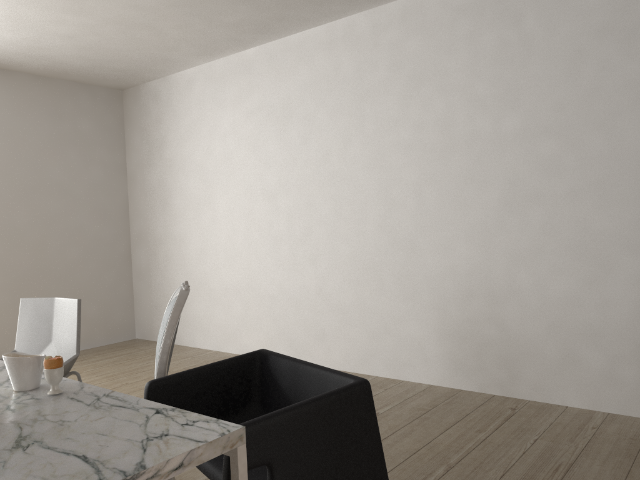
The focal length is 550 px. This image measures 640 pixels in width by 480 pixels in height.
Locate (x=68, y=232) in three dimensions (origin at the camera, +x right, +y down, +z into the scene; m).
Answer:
(-2.20, -0.07, 4.84)

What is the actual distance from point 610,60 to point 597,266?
1013 millimetres

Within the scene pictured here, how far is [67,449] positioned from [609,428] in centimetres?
242

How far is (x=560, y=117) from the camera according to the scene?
9.40ft

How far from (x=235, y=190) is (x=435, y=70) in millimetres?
1850

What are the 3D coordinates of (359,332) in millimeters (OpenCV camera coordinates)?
(266, 618, 3713)

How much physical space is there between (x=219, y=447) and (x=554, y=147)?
2.44 m

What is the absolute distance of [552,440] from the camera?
97.5 inches

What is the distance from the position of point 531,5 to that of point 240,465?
2.76 metres

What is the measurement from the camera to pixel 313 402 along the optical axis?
138 centimetres

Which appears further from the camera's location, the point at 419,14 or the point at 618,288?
the point at 419,14

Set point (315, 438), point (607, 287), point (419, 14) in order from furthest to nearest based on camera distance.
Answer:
point (419, 14)
point (607, 287)
point (315, 438)

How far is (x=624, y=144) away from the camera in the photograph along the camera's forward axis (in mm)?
2690

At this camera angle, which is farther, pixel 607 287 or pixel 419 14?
pixel 419 14

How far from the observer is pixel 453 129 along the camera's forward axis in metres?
3.23

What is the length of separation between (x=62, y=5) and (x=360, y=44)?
5.98 feet

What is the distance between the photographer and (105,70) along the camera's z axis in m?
4.62

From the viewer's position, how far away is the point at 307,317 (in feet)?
13.1

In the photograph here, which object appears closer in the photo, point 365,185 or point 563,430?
point 563,430

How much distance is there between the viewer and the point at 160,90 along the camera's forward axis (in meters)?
4.92

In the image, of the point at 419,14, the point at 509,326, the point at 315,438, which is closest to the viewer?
the point at 315,438

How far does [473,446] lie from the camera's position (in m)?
2.46

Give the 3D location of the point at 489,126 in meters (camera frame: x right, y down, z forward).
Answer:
(0.95, -0.63, 3.10)
